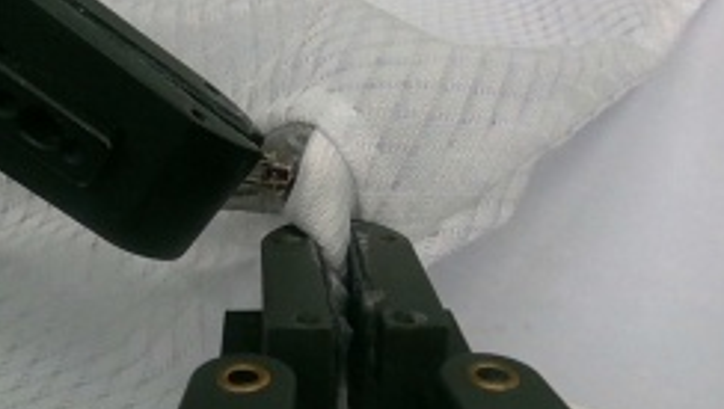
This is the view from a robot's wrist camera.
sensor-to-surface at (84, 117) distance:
71 mm
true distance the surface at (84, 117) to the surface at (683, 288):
167 mm
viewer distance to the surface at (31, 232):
165 mm
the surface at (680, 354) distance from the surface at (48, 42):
161 mm
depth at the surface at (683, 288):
184 mm
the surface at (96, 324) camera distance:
151 mm
